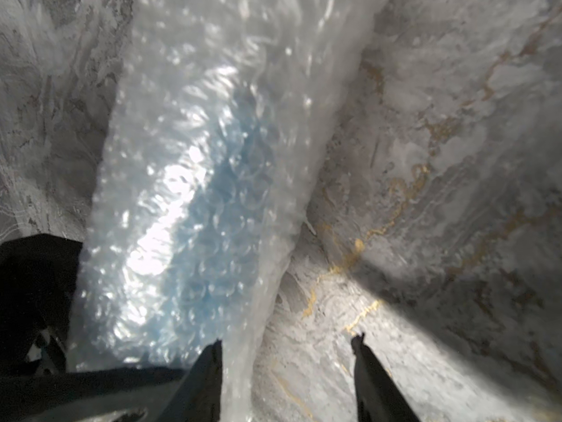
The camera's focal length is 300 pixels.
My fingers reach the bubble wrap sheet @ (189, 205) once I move 3.4 centimetres to the left, 4.1 centimetres up and 2.3 centimetres forward.
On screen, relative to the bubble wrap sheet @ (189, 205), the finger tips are lower.
